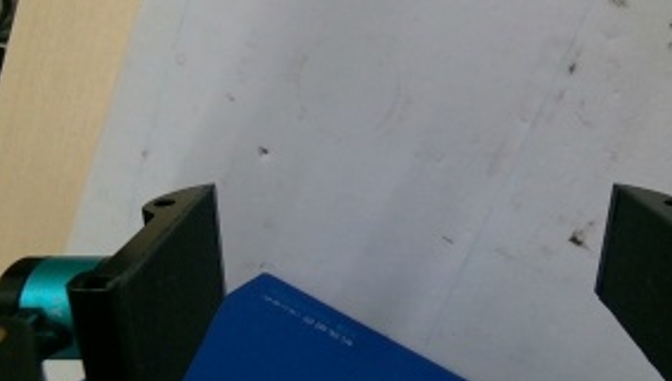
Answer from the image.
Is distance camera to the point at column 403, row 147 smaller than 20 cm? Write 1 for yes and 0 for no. 0
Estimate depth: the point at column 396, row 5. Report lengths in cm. About 23.8 cm.
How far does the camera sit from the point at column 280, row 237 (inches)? Roughly 10.6 in.
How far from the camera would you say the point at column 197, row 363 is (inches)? The point at column 197, row 363 sits about 7.2 in away.
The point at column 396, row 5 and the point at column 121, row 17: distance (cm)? I'd say 16.1 cm.
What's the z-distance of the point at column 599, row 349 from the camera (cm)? Its depth is about 22.8 cm.
